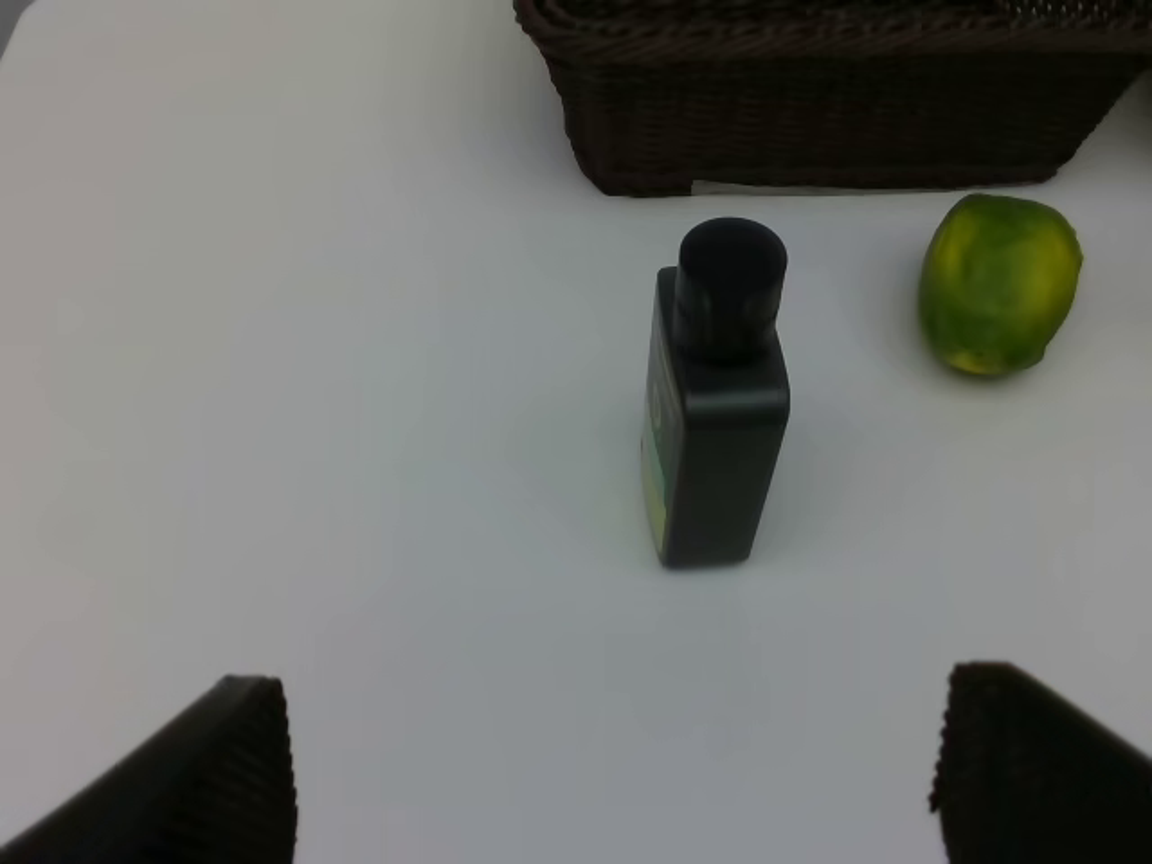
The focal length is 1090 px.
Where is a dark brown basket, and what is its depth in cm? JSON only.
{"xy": [846, 94], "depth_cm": 47.4}
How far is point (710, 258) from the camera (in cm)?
32.1
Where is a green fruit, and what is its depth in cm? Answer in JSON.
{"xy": [1001, 261], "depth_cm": 43.5}
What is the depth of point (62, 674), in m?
0.38
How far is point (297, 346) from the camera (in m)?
0.47
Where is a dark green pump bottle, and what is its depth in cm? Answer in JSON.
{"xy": [717, 396], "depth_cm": 33.4}
